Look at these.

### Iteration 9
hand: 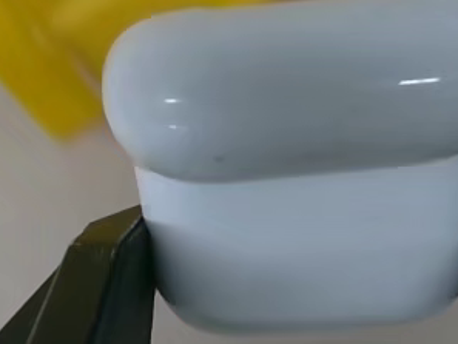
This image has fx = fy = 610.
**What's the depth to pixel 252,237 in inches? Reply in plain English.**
It's about 3.3 inches away.

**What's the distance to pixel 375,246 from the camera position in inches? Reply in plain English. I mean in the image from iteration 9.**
Somewhere near 3.3 inches.


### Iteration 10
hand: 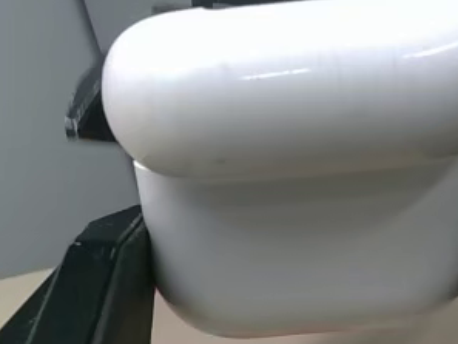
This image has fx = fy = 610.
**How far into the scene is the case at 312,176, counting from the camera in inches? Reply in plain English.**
3.3 inches.

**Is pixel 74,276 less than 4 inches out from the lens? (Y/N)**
Y.


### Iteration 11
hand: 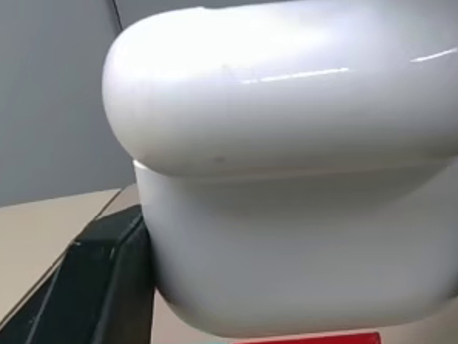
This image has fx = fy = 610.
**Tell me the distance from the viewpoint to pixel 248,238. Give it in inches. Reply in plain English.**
3.4 inches, roughly.


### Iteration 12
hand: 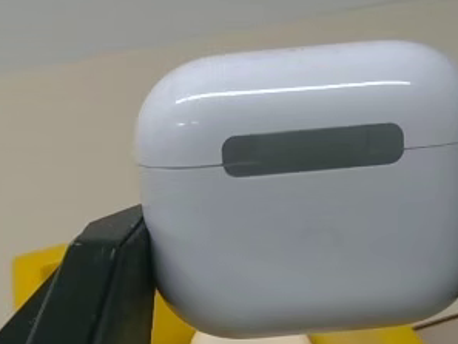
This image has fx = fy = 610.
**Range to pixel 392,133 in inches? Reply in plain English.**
It's 3.2 inches away.

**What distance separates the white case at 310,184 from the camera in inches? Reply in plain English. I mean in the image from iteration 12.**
About 3.2 inches from the camera.

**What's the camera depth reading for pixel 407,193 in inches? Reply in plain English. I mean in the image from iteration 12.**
Estimated at 3.3 inches.

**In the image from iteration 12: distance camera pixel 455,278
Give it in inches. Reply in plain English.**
Estimated at 3.4 inches.

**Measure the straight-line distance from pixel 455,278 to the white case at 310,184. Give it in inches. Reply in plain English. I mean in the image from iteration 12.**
Around 1.0 inches, point to point.

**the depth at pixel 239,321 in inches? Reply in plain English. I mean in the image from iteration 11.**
Pixel 239,321 sits about 3.5 inches away.

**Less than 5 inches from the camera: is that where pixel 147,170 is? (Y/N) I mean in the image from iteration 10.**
Y.

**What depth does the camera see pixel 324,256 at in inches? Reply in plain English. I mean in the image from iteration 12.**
It's roughly 3.3 inches from the lens.

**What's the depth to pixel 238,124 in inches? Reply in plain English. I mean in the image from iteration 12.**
Around 3.2 inches.

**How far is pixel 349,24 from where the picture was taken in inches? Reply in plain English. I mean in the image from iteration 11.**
Pixel 349,24 sits about 2.8 inches away.

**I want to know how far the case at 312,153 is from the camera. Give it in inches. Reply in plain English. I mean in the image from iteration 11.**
It's 2.8 inches away.

